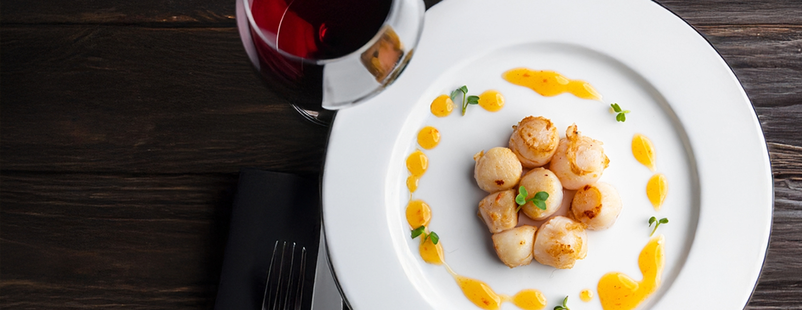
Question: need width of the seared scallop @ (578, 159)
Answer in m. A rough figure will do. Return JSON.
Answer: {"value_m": 0.04}

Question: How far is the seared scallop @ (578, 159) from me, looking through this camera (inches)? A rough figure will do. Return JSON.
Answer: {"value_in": 16}

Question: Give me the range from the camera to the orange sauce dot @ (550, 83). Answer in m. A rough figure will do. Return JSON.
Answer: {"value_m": 0.44}

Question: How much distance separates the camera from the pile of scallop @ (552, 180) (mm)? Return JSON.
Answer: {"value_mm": 399}

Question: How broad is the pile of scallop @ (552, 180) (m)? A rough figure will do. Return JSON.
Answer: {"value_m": 0.09}

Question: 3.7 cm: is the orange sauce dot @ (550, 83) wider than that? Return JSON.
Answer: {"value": false}

